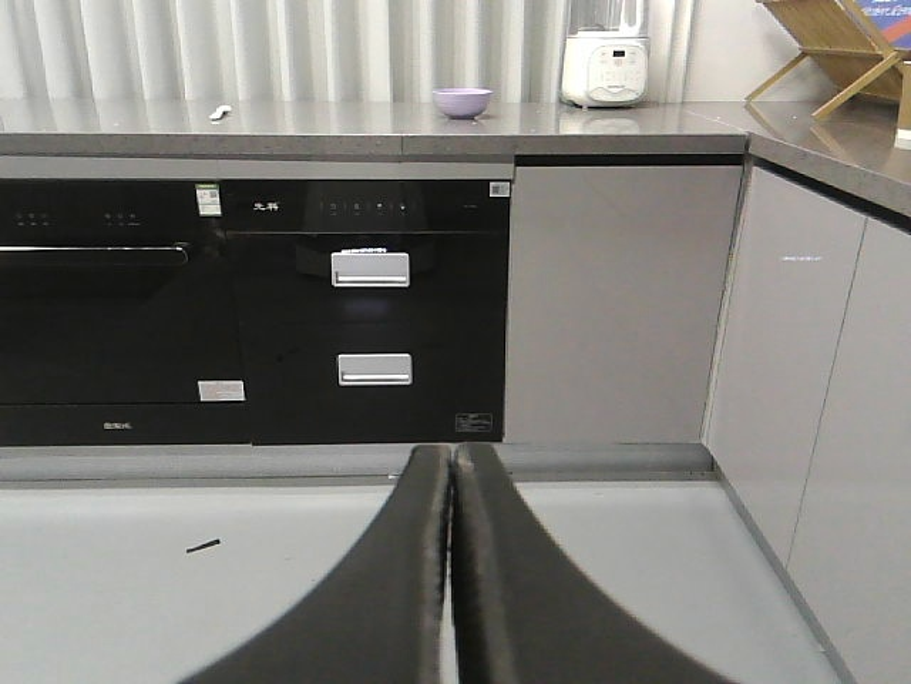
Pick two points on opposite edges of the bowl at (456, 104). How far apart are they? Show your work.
Actual size ≈ 11.6 cm
Opposite edges: (434, 104), (487, 104)
Size in the image = 487 − 434 = 53 px
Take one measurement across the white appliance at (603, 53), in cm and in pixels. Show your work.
Actual size ≈ 20.8 cm
Opposite edges: (564, 53), (648, 53)
Size in the image = 648 − 564 = 84 px
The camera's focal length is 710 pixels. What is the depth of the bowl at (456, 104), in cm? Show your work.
Depth = focal length × actual size / size in the image = 710 × 11.6 / 53 = 155.4 cm
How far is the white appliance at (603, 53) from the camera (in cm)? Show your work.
Depth = focal length × actual size / size in the image = 710 × 20.8 / 84 = 175.8 cm
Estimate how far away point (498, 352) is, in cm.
156.7
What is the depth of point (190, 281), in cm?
148.0
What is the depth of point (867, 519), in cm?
104.0
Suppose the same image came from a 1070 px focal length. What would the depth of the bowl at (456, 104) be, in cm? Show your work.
Depth = focal length × actual size / size in the image = 1070 × 11.6 / 53 = 234.2 cm
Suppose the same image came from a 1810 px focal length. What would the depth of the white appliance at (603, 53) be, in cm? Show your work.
Depth = focal length × actual size / size in the image = 1810 × 20.8 / 84 = 448.2 cm
